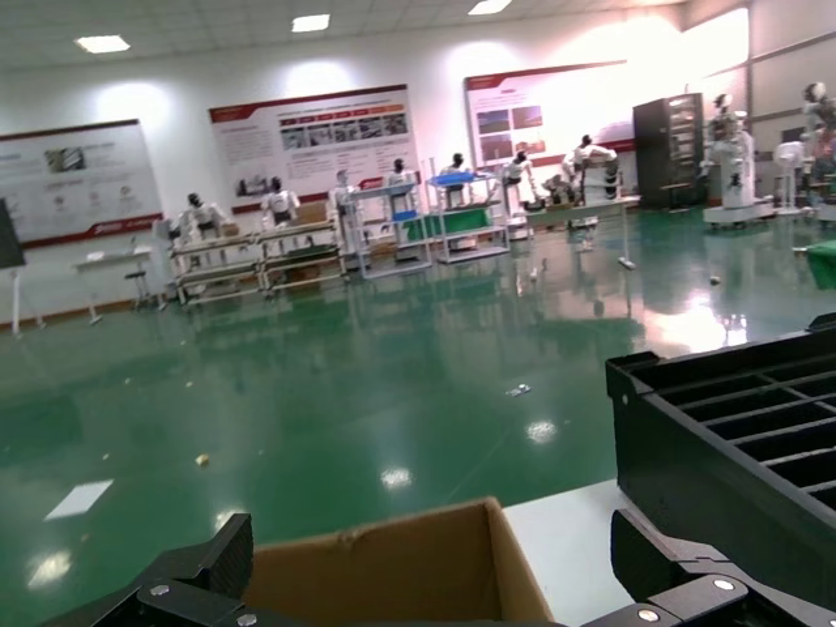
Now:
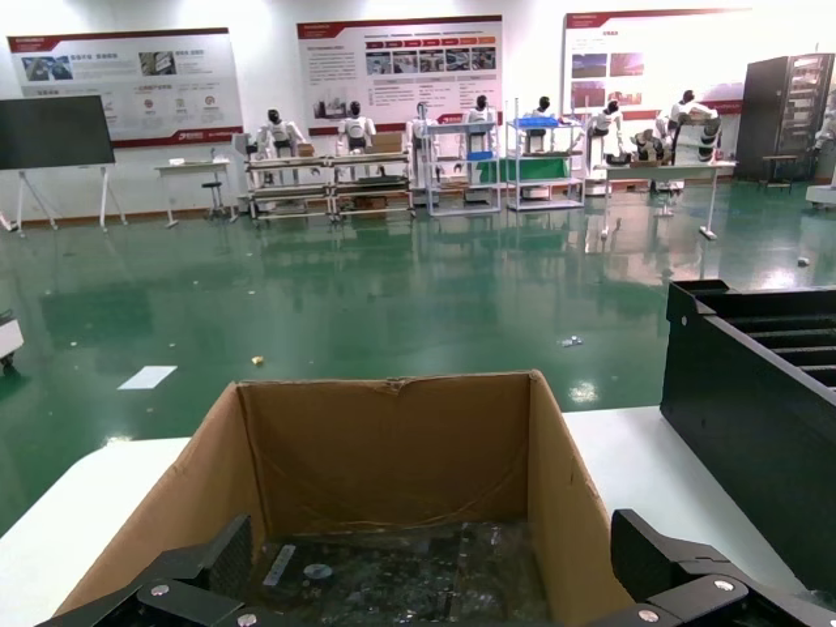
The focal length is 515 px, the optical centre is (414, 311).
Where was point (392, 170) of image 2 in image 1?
[320, 239]
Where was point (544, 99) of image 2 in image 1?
[457, 156]
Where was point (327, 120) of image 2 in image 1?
[249, 198]
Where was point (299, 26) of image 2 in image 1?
[211, 111]
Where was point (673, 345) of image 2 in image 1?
[619, 418]
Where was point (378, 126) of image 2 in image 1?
[301, 197]
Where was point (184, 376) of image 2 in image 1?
[122, 490]
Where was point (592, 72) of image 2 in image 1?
[497, 127]
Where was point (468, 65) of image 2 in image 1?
[381, 132]
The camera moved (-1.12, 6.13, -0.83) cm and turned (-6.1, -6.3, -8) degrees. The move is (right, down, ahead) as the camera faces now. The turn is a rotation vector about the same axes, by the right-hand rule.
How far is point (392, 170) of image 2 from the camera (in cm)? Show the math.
In image 1: (320, 239)
Lens distortion: small
Corrected for the turn = (320, 239) rotated by (6.1, 6.3, 8) degrees = (391, 175)
Disparity in y = 175 - 170 = 5 px, too small to triangulate
Estimated depth ~ 611.8 cm
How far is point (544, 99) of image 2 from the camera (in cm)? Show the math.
In image 1: (457, 156)
Lens distortion: small
Corrected for the turn = (457, 156) rotated by (6.1, 6.3, 8) degrees = (544, 103)
Disparity in y = 103 - 99 = 4 px, too small to triangulate
Estimated depth ~ 604.8 cm
